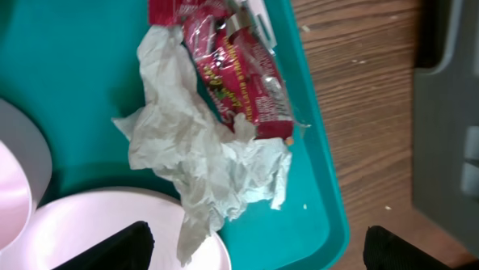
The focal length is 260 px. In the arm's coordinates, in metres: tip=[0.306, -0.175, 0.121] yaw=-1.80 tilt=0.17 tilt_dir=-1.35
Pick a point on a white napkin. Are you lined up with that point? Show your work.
White napkin: at (224, 169)
Where the gripper would land: (237, 148)
Gap right in the image: about -0.008 m
Gap up in the image: about -0.017 m
Image right, in the arm's axes = (cos(yaw), sin(yaw)) = (cos(-1.80), sin(-1.80)) = (-0.227, -0.974)
Image up, in the arm's axes = (-sin(yaw), cos(yaw)) = (0.974, -0.227)
Move = gap right * image right + gap up * image up = -0.008 * (-0.227, -0.974) + (-0.017) * (0.974, -0.227) = (-0.015, 0.012) m
Goal = tip + move = (0.306, -0.175) + (-0.015, 0.012) = (0.291, -0.163) m
Distance to move = sqrt((-0.015)^2 + 0.012^2) = 0.019 m
Lined up (within 0.02 m)? 0.019 < 0.02, so yes
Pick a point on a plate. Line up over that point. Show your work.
Plate: at (76, 221)
Where the gripper would land: (237, 148)
Gap right in the image: about -0.134 m
Gap up in the image: about -0.077 m
Image right, in the arm's axes = (cos(yaw), sin(yaw)) = (cos(-1.80), sin(-1.80)) = (-0.227, -0.974)
Image up, in the arm's axes = (-sin(yaw), cos(yaw)) = (0.974, -0.227)
Move = gap right * image right + gap up * image up = -0.134 * (-0.227, -0.974) + (-0.077) * (0.974, -0.227) = (-0.045, 0.148) m
Goal = tip + move = (0.306, -0.175) + (-0.045, 0.148) = (0.261, -0.027) m
Distance to move = sqrt((-0.045)^2 + 0.148^2) = 0.155 m
Lined up already (within 0.02 m)? 0.155 >= 0.02, so no
